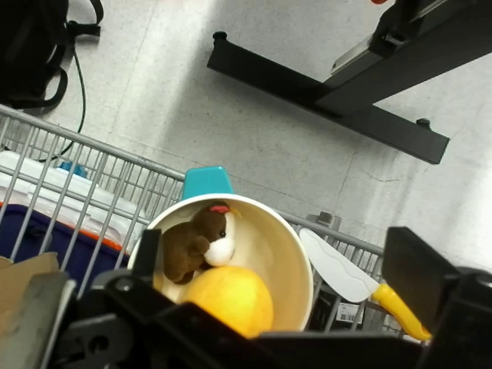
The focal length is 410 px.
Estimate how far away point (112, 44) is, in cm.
102.6
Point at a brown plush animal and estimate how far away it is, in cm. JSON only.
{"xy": [185, 251], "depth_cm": 28.1}
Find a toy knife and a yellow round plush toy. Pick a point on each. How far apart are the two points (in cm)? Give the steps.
Toy knife: at (341, 273), depth: about 32.9 cm
Yellow round plush toy: at (232, 301), depth: about 26.9 cm
Offset in the image plane: about 9.3 cm
Depth offset = 32.9 - 26.9 = 6.0 cm
Distance = sqrt(offset in the image plane^2 + depth offset^2) = sqrt(9.3^2 + 6.0^2) = 11.1 cm
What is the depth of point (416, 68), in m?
0.606
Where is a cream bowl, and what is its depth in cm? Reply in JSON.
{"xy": [283, 251], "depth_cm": 28.3}
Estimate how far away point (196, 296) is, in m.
0.282
